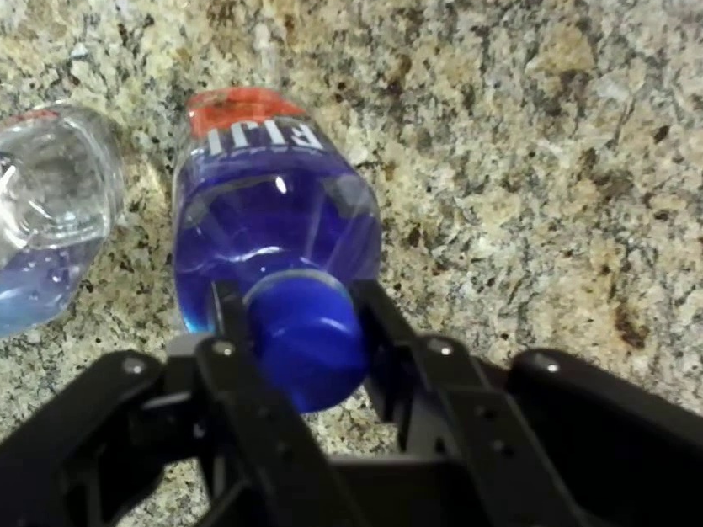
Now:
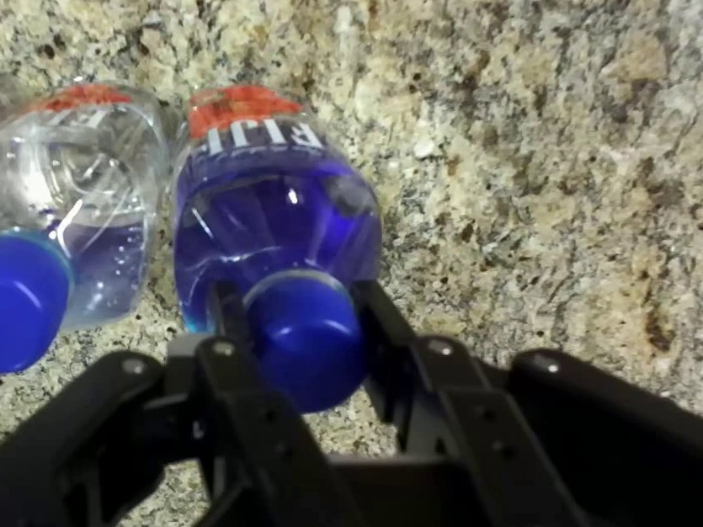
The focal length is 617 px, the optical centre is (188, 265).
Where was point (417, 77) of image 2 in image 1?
[341, 86]
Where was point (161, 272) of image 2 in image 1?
[115, 294]
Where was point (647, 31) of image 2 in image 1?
[568, 23]
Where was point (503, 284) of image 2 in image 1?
[458, 287]
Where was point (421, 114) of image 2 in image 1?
[351, 122]
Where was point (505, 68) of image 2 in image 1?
[428, 71]
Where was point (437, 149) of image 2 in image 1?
[371, 155]
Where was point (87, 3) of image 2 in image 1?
[18, 41]
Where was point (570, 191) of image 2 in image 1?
[513, 188]
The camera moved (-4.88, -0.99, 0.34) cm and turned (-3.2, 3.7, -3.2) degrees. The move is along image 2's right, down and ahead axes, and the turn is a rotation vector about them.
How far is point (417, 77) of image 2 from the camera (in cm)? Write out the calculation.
Match in image 1: (341, 86)
Lens distortion: small
With the camera's turn undone = (341, 86) rotated by (3.2, -3.7, 3.2) degrees = (312, 59)
Disparity in x = 312 - 417 = -105 px
Pixels from centre = 312 - 188 = 124 px
Depth = (focal length * move right - pixels from centre * move ahead) / disparity = (617 * (-4.88) - 124 * 0.34) / (-105) = (-3010.96 - 42.16) / (-105) = -3053.12 / (-105) = 29.1 cm
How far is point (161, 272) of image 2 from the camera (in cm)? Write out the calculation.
Match in image 1: (115, 294)
Lens distortion: small
With the camera's turn undone = (115, 294) rotated by (3.2, -3.7, 3.2) degrees = (74, 254)
Disparity in x = 74 - 161 = -87 px
Pixels from centre = 74 - 188 = -114 px
Depth = (focal length * move right - pixels from centre * move ahead) / disparity = (617 * (-4.88) - (-114) * 0.34) / (-87) = (-3010.96 - (-38.76)) / (-87) = -2972.2 / (-87) = 34.2 cm
